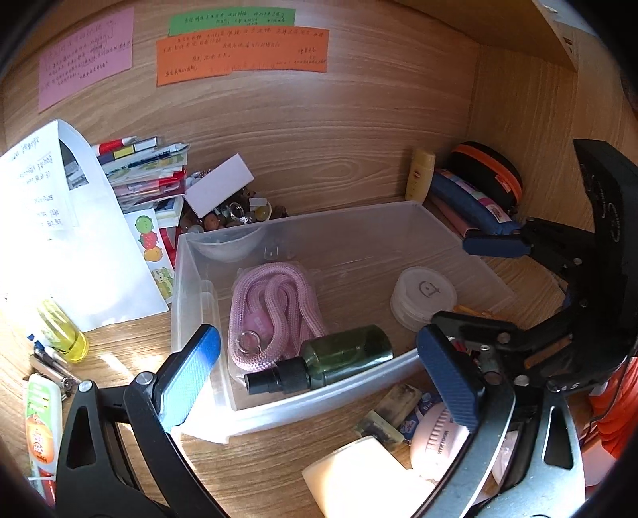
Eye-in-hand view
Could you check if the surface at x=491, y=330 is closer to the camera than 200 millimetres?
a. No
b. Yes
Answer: b
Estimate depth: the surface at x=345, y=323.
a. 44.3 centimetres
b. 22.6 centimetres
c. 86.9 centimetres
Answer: b
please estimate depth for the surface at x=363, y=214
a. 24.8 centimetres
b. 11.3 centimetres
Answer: a
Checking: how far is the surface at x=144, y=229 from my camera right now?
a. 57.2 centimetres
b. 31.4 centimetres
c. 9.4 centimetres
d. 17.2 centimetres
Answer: d
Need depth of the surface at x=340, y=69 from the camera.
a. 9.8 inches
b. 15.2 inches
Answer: a
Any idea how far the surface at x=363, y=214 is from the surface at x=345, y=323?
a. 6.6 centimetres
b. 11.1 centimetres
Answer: b
